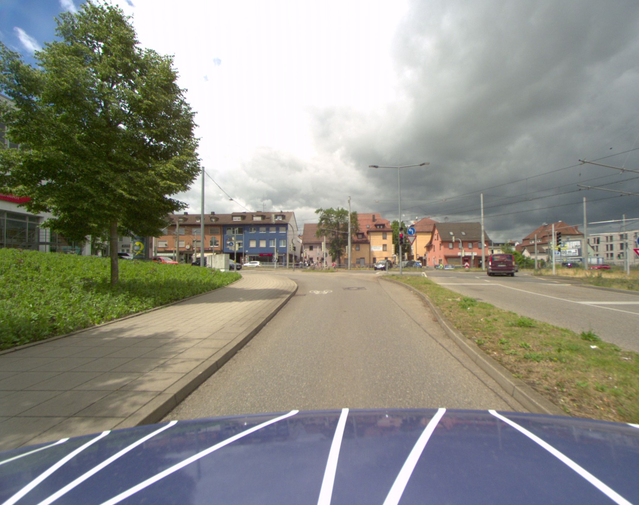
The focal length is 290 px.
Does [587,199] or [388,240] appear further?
[388,240]

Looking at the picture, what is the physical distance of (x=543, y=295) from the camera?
10.7 metres

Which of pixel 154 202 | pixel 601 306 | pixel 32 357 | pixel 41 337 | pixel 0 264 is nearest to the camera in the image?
pixel 32 357

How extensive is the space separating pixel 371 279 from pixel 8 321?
1733 centimetres

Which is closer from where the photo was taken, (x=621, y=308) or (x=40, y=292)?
(x=621, y=308)

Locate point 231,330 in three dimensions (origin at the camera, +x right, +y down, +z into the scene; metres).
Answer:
(-1.92, 1.74, 6.50)

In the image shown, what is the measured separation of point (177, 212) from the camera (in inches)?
446

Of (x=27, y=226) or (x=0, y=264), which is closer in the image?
(x=0, y=264)

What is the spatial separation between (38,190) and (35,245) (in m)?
20.3

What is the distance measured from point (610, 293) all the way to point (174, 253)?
6710 cm

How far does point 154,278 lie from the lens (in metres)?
13.8

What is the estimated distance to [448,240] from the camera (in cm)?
6070

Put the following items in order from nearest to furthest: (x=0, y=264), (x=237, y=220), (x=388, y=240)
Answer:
(x=0, y=264) < (x=388, y=240) < (x=237, y=220)

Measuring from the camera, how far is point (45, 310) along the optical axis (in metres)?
7.24

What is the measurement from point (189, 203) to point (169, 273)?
23.4 ft

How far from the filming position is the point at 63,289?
942 centimetres

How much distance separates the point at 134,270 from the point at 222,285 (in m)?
4.31

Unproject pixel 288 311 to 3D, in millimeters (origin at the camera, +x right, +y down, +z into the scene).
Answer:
(-943, 1911, 9203)

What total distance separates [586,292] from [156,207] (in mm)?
16842

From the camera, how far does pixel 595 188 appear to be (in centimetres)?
1492

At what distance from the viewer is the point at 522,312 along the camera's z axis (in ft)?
25.4

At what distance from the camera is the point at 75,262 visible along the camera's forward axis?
582 inches

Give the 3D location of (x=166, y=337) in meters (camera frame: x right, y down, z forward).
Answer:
(-3.04, 1.73, 6.00)
